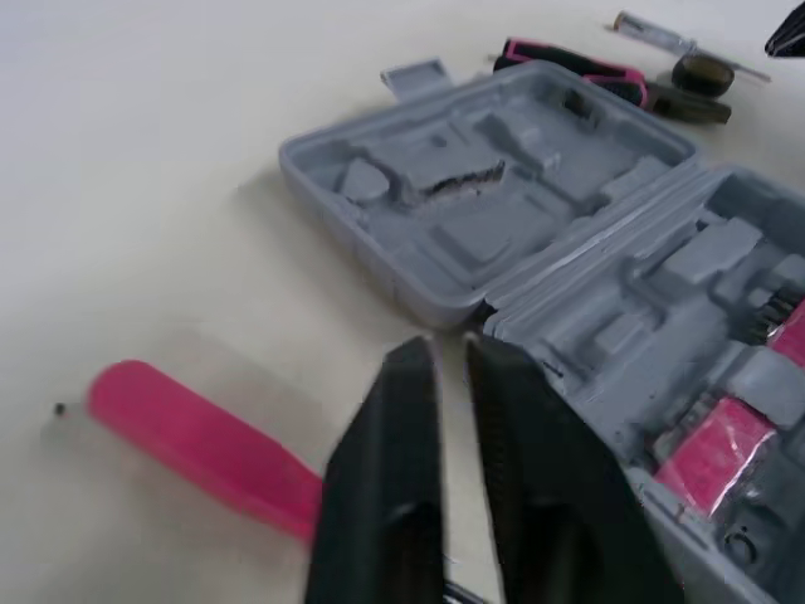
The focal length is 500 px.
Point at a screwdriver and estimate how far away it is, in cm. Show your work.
Position in the image: (189, 439)
Opposite edges: (191, 479), (231, 414)
Apparent span = sqrt((231 - 191)**2 + (479 - 414)**2) = 76 px
Real span ~ 1.9 cm
Distance = focal length * real span / apparent span = 500 * 1.9 / 76 = 12.5 cm
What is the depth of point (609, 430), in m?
0.16
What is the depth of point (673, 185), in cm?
24.1
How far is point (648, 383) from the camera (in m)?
0.17
